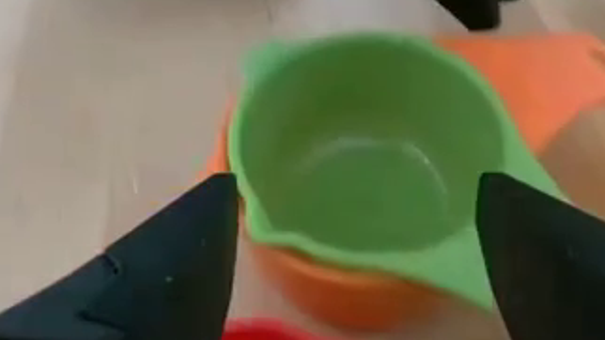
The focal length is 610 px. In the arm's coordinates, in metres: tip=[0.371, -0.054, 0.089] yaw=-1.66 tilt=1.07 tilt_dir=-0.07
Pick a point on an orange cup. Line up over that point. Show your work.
Orange cup: at (538, 76)
Spot straight below the gripper: (360, 336)
Error right in the picture ≈ 0.060 m
Error up in the picture ≈ 0.077 m
Picture right, in the arm's axes = (cos(yaw), sin(yaw)) = (cos(-1.66), sin(-1.66)) = (-0.089, -0.996)
Picture up, in the arm's axes = (-sin(yaw), cos(yaw)) = (0.996, -0.089)
Move = error right × picture right + error up × picture up = 0.060 × (-0.089, -0.996) + 0.077 × (0.996, -0.089) = (0.071, -0.067) m
New position = tip + move = (0.371, -0.054) + (0.071, -0.067) = (0.442, -0.121) m
Distance to move = √(0.071² + (-0.067)²) = 0.098 m
Already lined up (within 0.02 m)? 0.098 ≥ 0.02, so no
